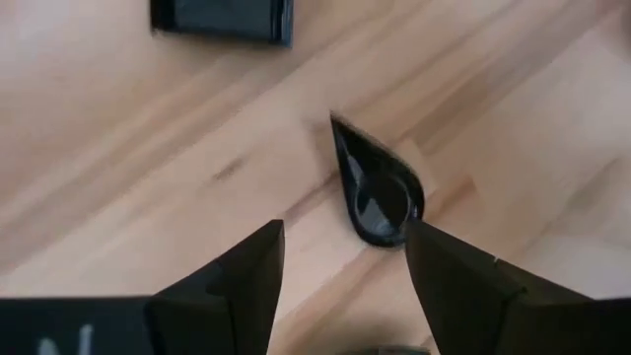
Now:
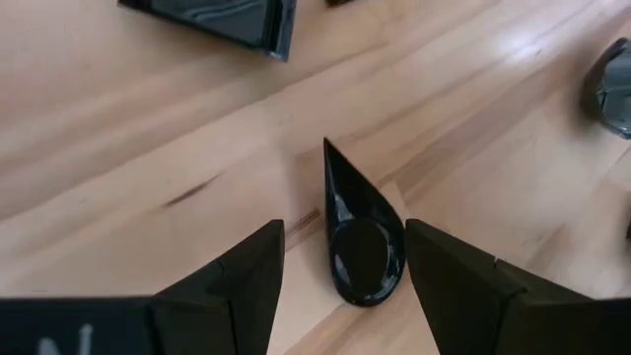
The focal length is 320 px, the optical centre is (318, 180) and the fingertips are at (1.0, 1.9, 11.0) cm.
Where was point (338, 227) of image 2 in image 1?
[355, 187]
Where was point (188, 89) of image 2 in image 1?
[214, 86]
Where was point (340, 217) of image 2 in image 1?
[356, 178]
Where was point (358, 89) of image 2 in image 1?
[367, 54]
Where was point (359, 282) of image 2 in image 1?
[380, 229]
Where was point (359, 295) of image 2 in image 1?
[381, 239]
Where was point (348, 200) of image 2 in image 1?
[362, 162]
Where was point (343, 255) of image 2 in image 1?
[362, 209]
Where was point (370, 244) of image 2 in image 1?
[386, 196]
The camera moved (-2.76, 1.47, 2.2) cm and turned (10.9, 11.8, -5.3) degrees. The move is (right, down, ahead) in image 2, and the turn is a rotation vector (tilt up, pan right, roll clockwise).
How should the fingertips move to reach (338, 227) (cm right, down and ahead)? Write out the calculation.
In image 1: (355, 187)
Lens distortion: small
With the camera's turn undone = (355, 187) rotated by (-10.9, -11.8, 5.3) degrees = (285, 249)
Shift in x = 285 - 338 = -53 px
Pixels from centre = 285 - 318 = -33 px
Depth = (focal length × move right - pixels from centre × move ahead) / shift = (320 × (-2.76) - (-33) × 2.2) / (-53) = (-883.2 - (-72.6)) / (-53) = -810.6 / (-53) = 15.3 cm
Right of the camera = (x - centre x) × depth / focal length = (338 - 318) × 15.3 / 320 = 1.0 cm
Down from the camera = (y - centre y) × depth / focal length = (227 - 180) × 15.3 / 320 = 2.2 cm
From the fingertips = (right, down, depth) - fingertips = (1.0, 2.2, 15.3) - (1.0, 1.9, 11.0) = (0.0, 0.3, 4.3) cm
Between the fingers? no
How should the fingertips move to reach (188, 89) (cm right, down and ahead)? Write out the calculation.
In image 1: (214, 86)
Lens distortion: small
With the camera's turn undone = (214, 86) rotated by (-10.9, -11.8, 5.3) degrees = (148, 131)
Shift in y = 131 - 89 = 42 px
Pixels from centre = 131 - 180 = -49 px
Depth = (focal length × move down - pixels from centre × move ahead) / shift = (320 × 1.47 - (-49) × 2.2) / 42 = (470.4 - (-107.8)) / 42 = 578.2 / 42 = 13.8 cm
Right of the camera = (x - centre x) × depth / focal length = (188 - 318) × 13.8 / 320 = -5.6 cm
Down from the camera = (y - centre y) × depth / focal length = (89 - 180) × 13.8 / 320 = -3.9 cm
From the fingertips = (right, down, depth) - fingertips = (-5.6, -3.9, 13.8) - (1.0, 1.9, 11.0) = (-6.6, -5.8, 2.8) cm
Between the fingers? no
